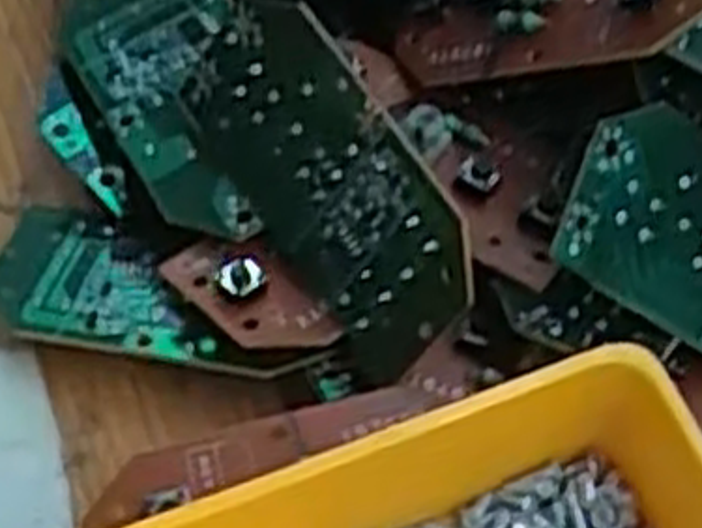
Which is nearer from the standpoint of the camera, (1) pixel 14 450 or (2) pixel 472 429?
(2) pixel 472 429

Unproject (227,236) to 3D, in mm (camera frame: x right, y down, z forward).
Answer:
(-20, -4, 231)

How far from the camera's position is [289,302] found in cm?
22.1

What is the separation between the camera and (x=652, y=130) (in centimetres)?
20.9

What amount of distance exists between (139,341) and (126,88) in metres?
0.045

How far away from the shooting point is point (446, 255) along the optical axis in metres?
0.204

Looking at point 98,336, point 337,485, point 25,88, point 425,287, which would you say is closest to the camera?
point 337,485

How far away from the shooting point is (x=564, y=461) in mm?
201

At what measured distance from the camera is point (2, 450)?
22.6cm

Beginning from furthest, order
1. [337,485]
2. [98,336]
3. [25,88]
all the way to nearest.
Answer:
[25,88], [98,336], [337,485]

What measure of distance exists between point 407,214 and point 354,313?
1.9 cm

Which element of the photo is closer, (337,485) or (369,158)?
(337,485)

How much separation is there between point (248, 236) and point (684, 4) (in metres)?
0.077

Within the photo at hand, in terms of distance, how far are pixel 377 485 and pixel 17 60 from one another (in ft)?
0.416

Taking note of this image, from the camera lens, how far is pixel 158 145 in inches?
9.36

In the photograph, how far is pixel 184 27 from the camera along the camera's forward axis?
248 millimetres

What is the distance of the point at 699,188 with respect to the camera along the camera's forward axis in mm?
212

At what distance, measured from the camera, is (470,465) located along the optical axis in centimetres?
19.2

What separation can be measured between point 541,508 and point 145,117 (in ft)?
0.311

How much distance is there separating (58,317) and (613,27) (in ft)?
0.325

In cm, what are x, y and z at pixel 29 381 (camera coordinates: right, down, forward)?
(-5.2, 1.9, 23.1)

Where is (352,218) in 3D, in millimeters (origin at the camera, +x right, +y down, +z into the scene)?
(0, -7, 215)
